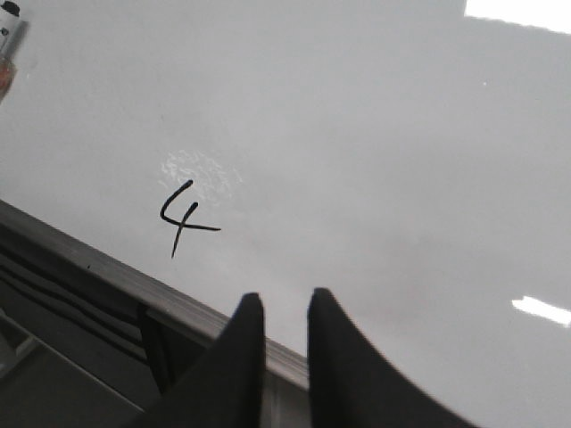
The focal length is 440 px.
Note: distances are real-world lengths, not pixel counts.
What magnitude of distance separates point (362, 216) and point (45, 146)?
0.958 feet

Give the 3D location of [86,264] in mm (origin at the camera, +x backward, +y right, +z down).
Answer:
(-365, -168, 49)

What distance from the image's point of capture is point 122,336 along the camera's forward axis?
525 mm

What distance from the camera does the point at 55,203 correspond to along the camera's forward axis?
15.20 inches

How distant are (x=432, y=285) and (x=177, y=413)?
23.1 cm

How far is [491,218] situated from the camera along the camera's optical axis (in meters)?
0.258

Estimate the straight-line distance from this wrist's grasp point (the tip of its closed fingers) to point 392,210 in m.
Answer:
0.178

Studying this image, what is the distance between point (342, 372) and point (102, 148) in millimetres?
345

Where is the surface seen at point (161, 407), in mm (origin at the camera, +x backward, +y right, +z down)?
(-66, -19, 30)

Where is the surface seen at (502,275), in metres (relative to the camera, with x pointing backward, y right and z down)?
(-0.255, 0.124, 0.041)

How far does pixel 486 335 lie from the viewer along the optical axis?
0.844 feet

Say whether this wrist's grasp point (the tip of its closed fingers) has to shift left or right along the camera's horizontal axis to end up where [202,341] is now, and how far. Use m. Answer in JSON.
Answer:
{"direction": "left", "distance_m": 0.065}

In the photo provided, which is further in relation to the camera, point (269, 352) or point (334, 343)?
point (269, 352)

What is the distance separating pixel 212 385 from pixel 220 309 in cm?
25.9

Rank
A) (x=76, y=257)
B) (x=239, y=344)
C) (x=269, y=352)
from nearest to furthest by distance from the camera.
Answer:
(x=239, y=344), (x=269, y=352), (x=76, y=257)

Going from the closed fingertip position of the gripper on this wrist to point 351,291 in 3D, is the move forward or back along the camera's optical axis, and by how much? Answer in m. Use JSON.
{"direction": "forward", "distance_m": 0.171}

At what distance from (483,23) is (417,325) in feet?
0.612

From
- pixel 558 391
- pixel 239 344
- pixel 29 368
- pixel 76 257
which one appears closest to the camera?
pixel 239 344

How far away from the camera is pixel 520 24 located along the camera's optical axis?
25.5cm

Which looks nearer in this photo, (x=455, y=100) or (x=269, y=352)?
(x=455, y=100)

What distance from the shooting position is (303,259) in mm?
301

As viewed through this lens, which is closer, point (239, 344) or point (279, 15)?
point (239, 344)

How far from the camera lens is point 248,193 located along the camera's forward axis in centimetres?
31.9

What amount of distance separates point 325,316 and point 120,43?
1.128 ft

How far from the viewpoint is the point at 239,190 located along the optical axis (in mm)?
322

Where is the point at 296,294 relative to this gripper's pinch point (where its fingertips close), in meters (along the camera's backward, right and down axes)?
(-0.185, 0.005, 0.031)

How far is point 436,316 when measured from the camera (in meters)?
0.268
